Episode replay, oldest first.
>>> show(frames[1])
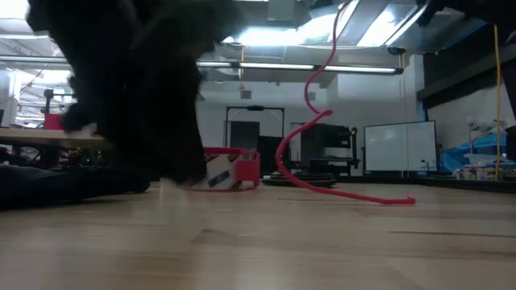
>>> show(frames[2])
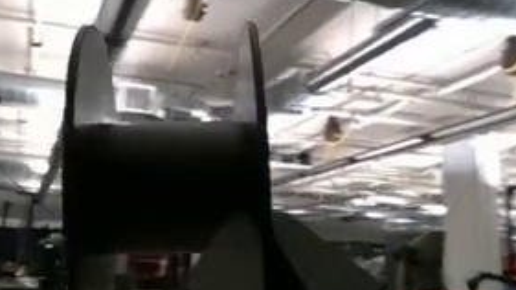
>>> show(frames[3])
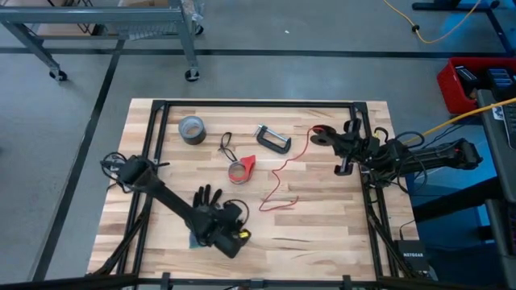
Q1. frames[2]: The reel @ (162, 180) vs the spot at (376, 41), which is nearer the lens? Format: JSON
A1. {"value": "reel @ (162, 180)"}

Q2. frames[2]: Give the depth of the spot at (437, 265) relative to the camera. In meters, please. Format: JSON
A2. {"value_m": 4.05}

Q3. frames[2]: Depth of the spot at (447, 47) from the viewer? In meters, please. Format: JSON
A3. {"value_m": 4.56}

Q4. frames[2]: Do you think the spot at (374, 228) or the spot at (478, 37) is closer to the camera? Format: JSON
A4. {"value": "spot at (478, 37)"}

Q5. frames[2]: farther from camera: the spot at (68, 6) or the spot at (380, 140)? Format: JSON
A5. {"value": "spot at (380, 140)"}

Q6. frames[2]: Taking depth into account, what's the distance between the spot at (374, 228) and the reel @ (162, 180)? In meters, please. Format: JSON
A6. {"value_m": 5.78}

